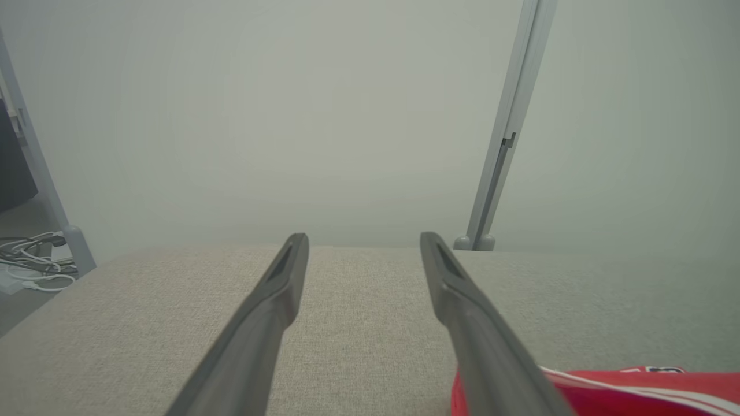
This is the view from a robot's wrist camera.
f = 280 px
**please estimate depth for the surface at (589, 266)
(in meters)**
0.403 meters

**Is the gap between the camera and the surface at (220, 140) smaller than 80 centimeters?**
Yes

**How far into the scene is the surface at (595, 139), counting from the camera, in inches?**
25.5 inches

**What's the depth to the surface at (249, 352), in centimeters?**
6.1 centimeters

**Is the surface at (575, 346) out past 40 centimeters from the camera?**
No

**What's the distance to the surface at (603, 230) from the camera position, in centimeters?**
75.5 centimeters

